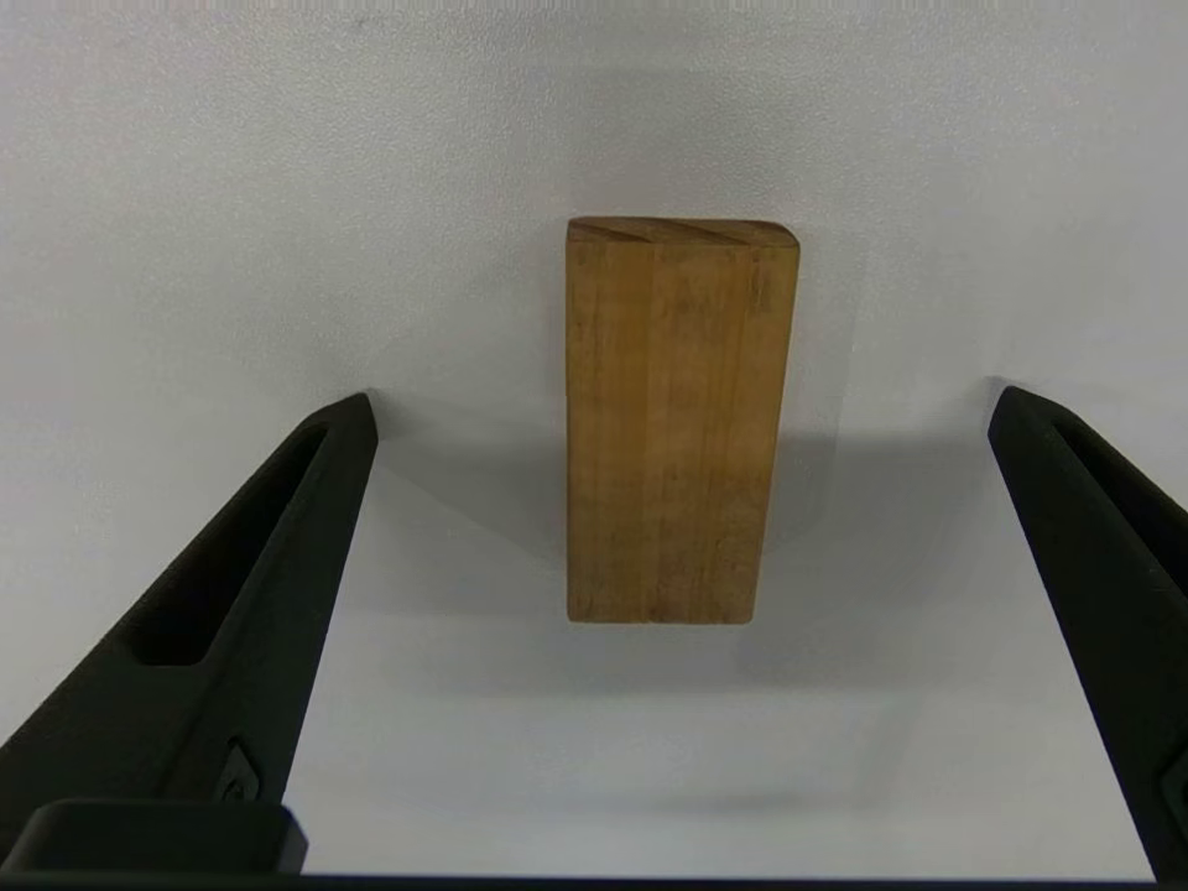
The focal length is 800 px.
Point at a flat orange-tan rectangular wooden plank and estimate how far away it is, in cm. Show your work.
Pixel: (683, 422)
Opposite edges: (567, 419), (778, 422)
Size in pixels = √((778 - 567)² + (422 - 419)²) = 211 px
Real size ≈ 3.6 cm
Distance = focal length × real size / size in pixels = 800 × 3.6 / 211 = 13.6 cm
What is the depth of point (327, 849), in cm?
20.6
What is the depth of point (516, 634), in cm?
18.1
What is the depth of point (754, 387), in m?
0.133
